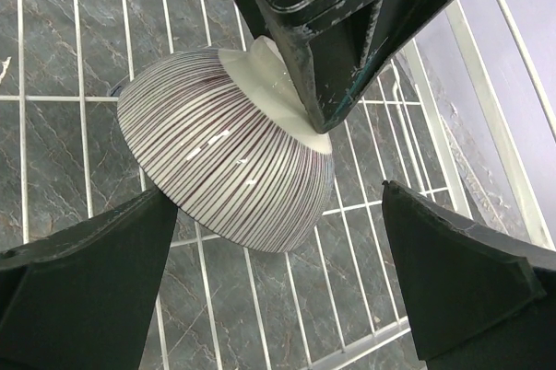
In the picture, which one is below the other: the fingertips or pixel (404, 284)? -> Pixel (404, 284).
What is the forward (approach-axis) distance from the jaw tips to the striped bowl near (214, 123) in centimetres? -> 0.8
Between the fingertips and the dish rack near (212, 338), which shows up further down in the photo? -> The dish rack near (212, 338).
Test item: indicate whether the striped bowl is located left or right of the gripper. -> left
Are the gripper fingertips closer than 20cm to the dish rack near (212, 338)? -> Yes.
